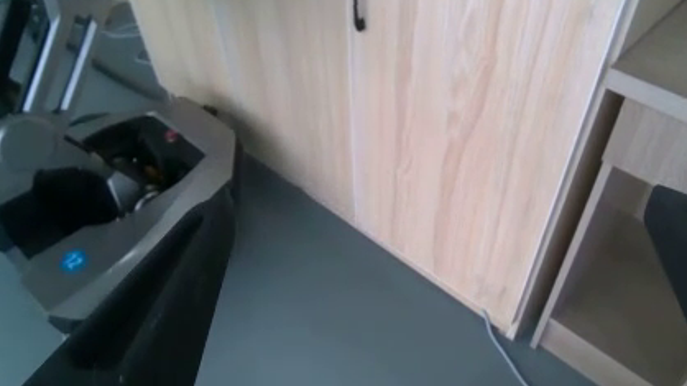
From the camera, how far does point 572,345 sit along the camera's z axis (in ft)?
3.068

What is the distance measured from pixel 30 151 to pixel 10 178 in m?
0.239

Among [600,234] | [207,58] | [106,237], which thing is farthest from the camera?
[207,58]

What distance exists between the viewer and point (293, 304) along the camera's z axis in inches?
43.17

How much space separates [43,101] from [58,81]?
0.127ft

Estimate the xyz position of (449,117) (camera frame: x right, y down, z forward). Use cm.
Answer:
(15.8, -11.0, 80.9)

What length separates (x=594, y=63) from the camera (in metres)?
0.616

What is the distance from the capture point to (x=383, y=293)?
110.1 cm

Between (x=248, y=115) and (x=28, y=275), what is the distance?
0.525 metres

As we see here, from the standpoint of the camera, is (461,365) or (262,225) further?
(262,225)

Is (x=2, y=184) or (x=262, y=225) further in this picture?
(x=262, y=225)

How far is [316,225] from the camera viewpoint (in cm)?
122.8

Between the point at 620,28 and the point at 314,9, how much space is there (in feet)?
1.568

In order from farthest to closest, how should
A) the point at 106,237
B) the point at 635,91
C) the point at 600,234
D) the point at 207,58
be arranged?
the point at 207,58 > the point at 106,237 > the point at 600,234 > the point at 635,91

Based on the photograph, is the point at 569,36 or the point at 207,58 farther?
the point at 207,58

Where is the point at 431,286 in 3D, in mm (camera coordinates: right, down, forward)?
(182, 197, 1107)

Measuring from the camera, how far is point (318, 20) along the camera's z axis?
0.904 meters

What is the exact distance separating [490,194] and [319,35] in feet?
1.257

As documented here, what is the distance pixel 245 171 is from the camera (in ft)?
4.445

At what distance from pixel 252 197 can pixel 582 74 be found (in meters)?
0.842

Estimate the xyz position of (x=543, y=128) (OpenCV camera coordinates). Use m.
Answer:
(0.264, -0.083, 0.707)

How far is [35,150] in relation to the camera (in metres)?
0.893

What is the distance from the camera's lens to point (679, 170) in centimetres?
61.3
